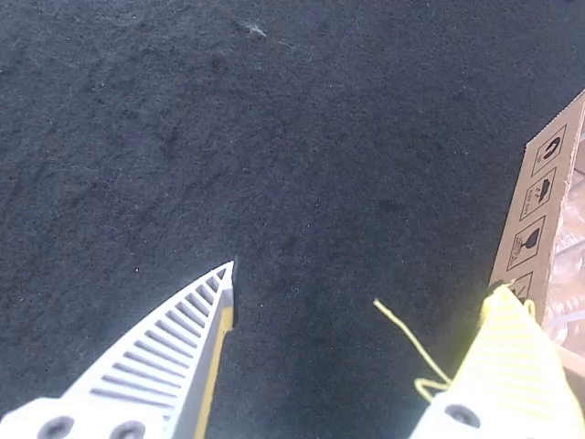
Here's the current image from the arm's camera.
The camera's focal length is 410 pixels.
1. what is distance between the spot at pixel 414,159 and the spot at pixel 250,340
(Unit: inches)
5.5 inches
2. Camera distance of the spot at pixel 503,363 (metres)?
About 0.097 metres from the camera.
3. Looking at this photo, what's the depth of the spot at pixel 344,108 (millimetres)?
Close to 254 millimetres.
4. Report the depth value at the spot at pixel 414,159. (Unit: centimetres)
Somewhere near 24.4 centimetres.
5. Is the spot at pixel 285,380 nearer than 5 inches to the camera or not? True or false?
false
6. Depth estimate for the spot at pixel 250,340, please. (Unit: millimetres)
It's about 186 millimetres away.
